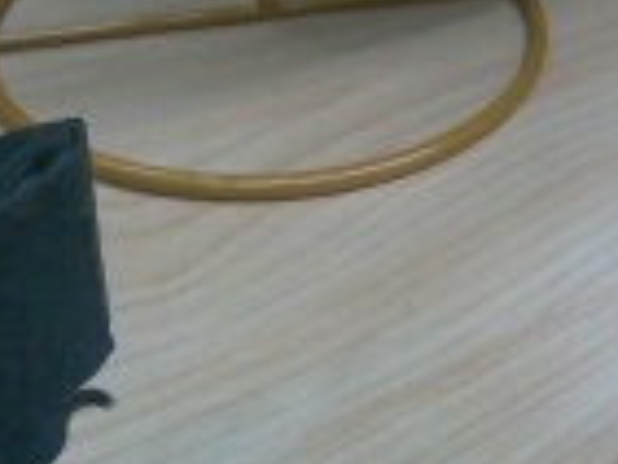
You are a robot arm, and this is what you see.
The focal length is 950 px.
Please tell me the depth of the spot at pixel column 414, row 124 as seen from the camera. (Unit: millimeters)
approximately 240 mm
Which is closest to the camera between the spot at pixel column 24, row 151 and the spot at pixel column 146, row 2?
the spot at pixel column 24, row 151
How far away does the spot at pixel column 536, row 431 sit from the point where this was shot in millimeters?
approximately 173 mm
